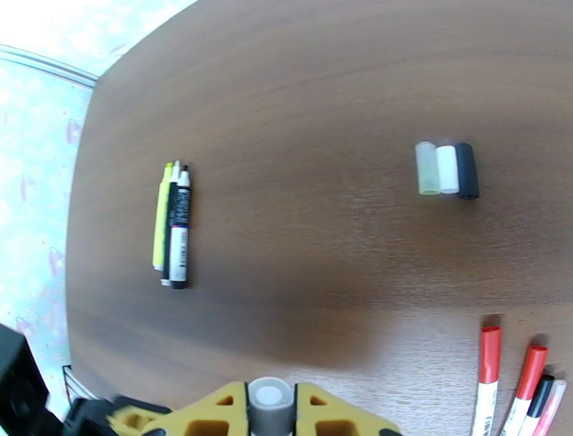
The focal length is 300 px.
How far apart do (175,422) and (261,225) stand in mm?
212

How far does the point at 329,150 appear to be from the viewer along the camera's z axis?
0.785 feet

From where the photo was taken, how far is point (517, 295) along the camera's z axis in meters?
0.156

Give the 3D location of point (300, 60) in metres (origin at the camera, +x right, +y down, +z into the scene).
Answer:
(0.020, -0.177, 0.261)

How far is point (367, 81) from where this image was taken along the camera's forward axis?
0.225 m

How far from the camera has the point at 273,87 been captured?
0.902ft

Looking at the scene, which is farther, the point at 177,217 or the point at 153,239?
the point at 153,239

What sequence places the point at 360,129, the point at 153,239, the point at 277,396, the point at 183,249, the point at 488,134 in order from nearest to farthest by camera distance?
the point at 277,396 < the point at 488,134 < the point at 360,129 < the point at 183,249 < the point at 153,239

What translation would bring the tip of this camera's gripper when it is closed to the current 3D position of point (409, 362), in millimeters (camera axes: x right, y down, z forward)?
(92, 41, 103)

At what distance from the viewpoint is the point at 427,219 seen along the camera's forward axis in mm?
196

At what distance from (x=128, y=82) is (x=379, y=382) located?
0.592 m

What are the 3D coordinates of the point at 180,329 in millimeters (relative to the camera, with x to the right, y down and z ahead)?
(-110, 99, 310)

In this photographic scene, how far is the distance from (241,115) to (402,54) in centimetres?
17.3

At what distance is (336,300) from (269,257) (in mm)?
69

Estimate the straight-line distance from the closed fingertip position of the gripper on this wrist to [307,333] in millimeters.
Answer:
150

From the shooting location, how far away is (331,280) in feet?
0.754

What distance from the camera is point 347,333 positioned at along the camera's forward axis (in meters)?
0.219

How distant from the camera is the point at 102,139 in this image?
47.2 centimetres

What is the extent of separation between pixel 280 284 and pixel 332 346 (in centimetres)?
6.8

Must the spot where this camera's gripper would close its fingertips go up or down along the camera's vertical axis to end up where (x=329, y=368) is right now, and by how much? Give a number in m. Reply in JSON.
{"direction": "down", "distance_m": 0.054}

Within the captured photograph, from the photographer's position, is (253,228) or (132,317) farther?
(132,317)

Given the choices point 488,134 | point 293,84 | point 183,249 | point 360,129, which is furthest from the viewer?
point 183,249

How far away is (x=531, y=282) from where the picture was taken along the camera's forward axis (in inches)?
5.94

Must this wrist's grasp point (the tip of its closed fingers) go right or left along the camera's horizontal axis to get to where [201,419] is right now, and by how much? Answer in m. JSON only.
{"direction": "left", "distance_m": 0.023}

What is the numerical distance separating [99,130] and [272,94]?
16.53 inches

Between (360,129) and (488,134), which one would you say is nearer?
(488,134)

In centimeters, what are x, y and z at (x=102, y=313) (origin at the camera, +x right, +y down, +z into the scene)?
(-28.4, 11.8, 41.1)
